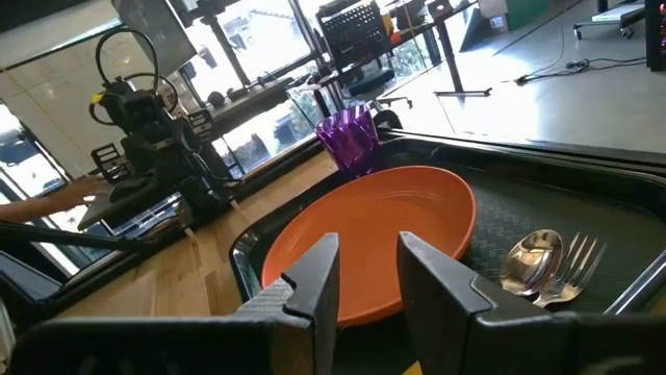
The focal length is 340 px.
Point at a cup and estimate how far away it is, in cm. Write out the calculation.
Position in the image: (346, 131)
Edges: (330, 154), (375, 132)
Size in pixels = √((375 − 330)² + (154 − 132)²) = 50 px
Actual size ≈ 7.9 cm
Depth = focal length × actual size ÷ size in pixels = 340 × 7.9 ÷ 50 = 53.7 cm
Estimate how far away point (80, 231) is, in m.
0.660
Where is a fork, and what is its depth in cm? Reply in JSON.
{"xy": [567, 284], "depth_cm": 25.5}
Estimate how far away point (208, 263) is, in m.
0.553
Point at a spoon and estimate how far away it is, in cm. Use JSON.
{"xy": [531, 265], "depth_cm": 26.4}
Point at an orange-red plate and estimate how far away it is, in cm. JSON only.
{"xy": [414, 199], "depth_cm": 42.9}
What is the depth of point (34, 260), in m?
0.674
